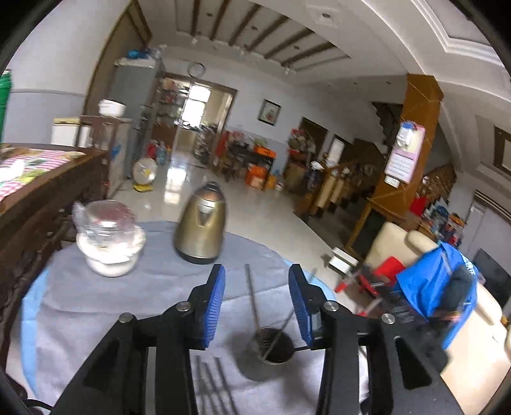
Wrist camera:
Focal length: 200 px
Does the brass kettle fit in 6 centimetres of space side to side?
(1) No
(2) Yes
1
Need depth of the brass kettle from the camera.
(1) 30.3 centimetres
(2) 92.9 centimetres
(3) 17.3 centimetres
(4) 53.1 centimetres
4
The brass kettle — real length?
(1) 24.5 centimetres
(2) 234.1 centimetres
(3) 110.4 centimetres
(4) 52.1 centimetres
1
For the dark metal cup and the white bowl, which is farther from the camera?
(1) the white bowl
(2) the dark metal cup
1
